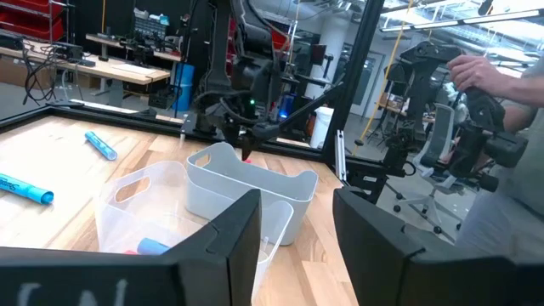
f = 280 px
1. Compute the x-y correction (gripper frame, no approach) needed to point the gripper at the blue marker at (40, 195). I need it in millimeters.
317 mm left, 116 mm down.
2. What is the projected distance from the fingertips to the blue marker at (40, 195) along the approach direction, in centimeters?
21.9 cm.
